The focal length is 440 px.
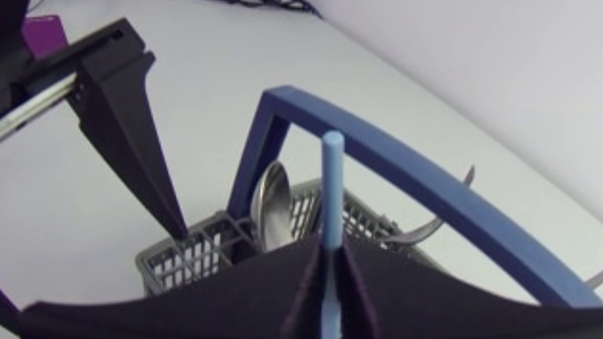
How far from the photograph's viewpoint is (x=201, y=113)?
0.540 metres

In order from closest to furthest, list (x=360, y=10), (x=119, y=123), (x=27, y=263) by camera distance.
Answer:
1. (x=119, y=123)
2. (x=27, y=263)
3. (x=360, y=10)

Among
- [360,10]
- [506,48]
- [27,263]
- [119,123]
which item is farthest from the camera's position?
[360,10]

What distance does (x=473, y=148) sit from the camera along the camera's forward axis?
634 millimetres

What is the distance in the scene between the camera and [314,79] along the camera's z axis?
2.275 ft

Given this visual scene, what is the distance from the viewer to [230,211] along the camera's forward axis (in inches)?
9.90

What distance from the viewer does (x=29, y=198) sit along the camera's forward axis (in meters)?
0.362

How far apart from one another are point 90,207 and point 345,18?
70.0 centimetres

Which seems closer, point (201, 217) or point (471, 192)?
point (471, 192)

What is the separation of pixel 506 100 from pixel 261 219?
1.966ft

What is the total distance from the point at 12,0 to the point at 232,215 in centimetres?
17.0

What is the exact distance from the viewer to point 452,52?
718 millimetres

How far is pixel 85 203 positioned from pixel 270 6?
0.696 metres

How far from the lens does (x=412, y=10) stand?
759 millimetres

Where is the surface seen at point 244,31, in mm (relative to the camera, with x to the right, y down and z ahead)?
(-110, -256, 783)

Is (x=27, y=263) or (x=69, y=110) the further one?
(x=69, y=110)

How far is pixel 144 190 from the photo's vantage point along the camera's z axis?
18.2 cm

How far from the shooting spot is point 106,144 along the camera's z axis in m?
0.184

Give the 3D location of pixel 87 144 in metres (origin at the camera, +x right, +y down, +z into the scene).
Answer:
(-0.238, -0.023, 0.441)

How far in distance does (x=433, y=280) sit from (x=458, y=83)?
72.6 centimetres

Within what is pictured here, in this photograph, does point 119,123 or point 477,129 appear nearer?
point 119,123

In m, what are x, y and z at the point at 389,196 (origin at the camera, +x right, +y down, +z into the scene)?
(0.101, 0.032, 0.497)

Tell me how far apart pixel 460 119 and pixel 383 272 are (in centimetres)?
68.6
